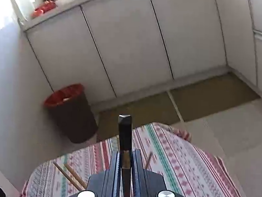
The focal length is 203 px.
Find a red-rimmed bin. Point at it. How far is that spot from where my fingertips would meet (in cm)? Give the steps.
Where the fingertips would meet: at (128, 163), depth: about 12.9 cm
Red-rimmed bin: at (71, 114), depth: about 113.0 cm
Ahead = object depth - fingertip depth = 113.0 - 12.9 = 100.1 cm
Right of the fingertips: about -31.8 cm
Down from the fingertips: about 0.2 cm
Straight-line distance = sqrt(ahead^2 + right^2 + down^2) = sqrt(100.1^2 + (-31.8)^2 + 0.2^2) = 105.0 cm
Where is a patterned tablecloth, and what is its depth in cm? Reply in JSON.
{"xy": [182, 163], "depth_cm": 51.4}
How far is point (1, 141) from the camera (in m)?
0.717
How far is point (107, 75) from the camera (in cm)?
130.8
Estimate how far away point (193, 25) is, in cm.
113.9
